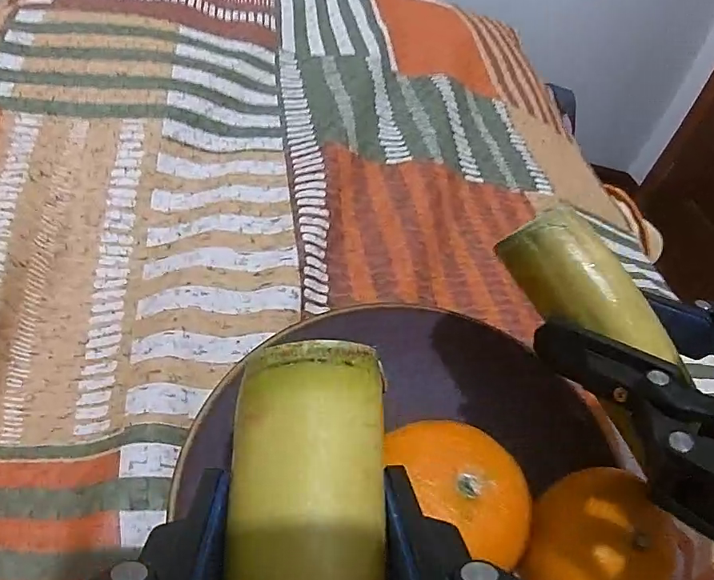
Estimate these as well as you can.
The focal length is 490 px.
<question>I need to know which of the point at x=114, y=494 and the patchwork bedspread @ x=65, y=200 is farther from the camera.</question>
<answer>patchwork bedspread @ x=65, y=200</answer>
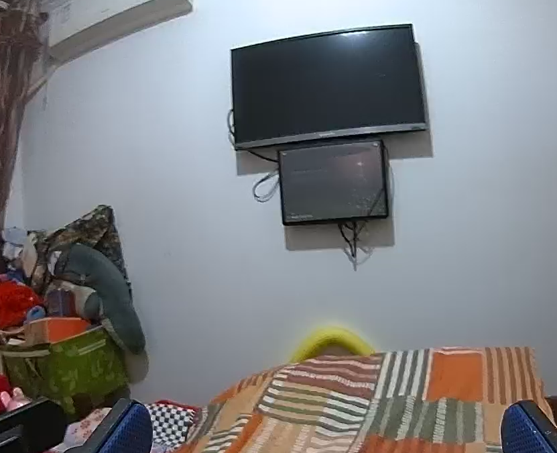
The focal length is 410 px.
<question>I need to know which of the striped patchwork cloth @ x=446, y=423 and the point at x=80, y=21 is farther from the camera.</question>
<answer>point at x=80, y=21</answer>
